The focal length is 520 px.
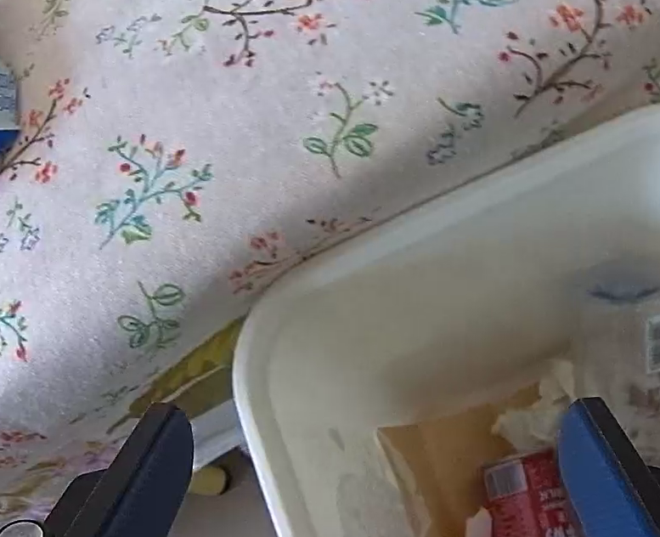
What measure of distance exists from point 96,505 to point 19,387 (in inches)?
5.34

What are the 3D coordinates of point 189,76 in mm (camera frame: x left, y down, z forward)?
(54, -71, 217)

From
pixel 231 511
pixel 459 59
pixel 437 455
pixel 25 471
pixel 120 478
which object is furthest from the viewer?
pixel 231 511

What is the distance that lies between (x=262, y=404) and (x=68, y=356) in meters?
0.07

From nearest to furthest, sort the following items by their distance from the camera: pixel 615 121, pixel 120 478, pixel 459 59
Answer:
pixel 120 478, pixel 459 59, pixel 615 121

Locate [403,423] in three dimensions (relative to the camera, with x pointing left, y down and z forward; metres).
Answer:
(-0.045, 0.098, 0.375)

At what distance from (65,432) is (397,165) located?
0.546 feet

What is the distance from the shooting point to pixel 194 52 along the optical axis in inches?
8.74

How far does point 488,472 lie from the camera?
14.41 inches

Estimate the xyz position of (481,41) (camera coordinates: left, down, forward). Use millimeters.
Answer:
(-48, -73, 183)

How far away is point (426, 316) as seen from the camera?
11.31 inches

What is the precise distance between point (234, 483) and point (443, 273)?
31.3 centimetres

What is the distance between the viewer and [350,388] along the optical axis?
30.9 centimetres

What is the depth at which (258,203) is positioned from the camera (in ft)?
0.61

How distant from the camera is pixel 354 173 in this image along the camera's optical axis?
0.18m

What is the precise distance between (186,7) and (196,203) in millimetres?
99

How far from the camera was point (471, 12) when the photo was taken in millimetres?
189

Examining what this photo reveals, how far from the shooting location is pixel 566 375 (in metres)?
0.40

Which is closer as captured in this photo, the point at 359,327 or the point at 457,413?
the point at 359,327

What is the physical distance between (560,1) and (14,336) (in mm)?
224

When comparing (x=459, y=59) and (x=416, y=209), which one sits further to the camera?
(x=416, y=209)

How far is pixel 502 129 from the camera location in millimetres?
189

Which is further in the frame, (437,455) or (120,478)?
(437,455)
